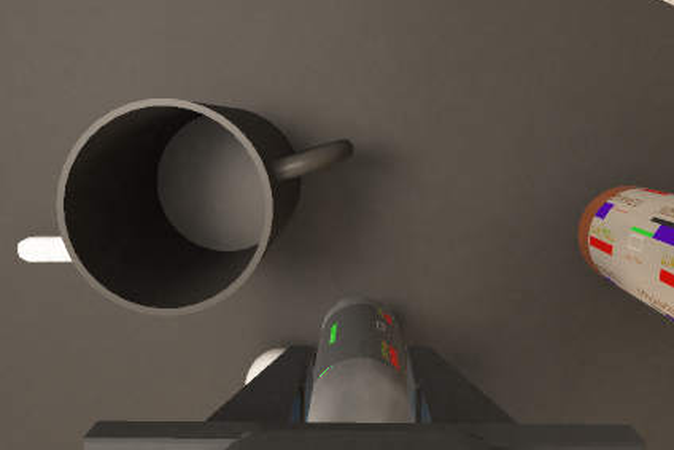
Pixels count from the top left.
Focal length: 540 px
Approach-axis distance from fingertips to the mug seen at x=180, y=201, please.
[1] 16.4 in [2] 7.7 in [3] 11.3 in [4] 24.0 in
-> [2] 7.7 in
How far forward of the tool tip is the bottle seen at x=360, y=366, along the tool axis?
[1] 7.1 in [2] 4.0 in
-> [2] 4.0 in
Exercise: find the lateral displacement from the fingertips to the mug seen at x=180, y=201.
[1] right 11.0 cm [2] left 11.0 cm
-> [2] left 11.0 cm
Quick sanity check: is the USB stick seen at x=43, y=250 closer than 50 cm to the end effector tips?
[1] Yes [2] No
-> [1] Yes
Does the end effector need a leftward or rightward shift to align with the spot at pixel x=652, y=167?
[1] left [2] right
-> [2] right
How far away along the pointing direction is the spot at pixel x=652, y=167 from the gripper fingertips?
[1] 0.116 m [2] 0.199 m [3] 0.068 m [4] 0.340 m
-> [2] 0.199 m
